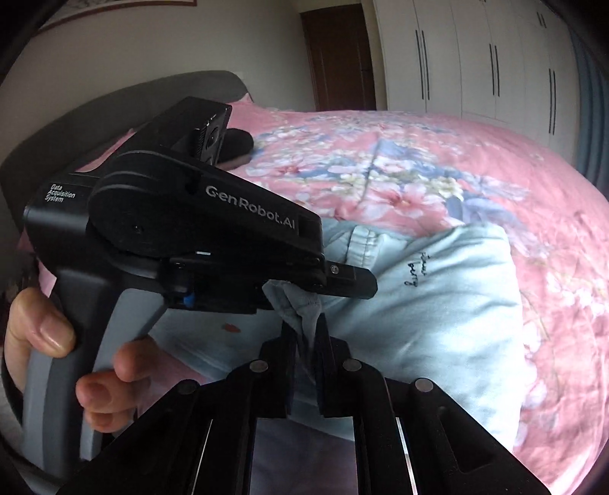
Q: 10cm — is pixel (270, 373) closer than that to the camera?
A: Yes.
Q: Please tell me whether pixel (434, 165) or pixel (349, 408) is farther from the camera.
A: Probably pixel (434, 165).
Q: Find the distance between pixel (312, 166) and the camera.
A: I'd say 43.8cm.
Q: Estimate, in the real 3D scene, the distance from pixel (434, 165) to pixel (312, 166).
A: My estimate is 24.1cm.
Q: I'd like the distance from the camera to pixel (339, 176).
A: 38.7cm from the camera.
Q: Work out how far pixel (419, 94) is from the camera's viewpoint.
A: Close to 165.3cm.
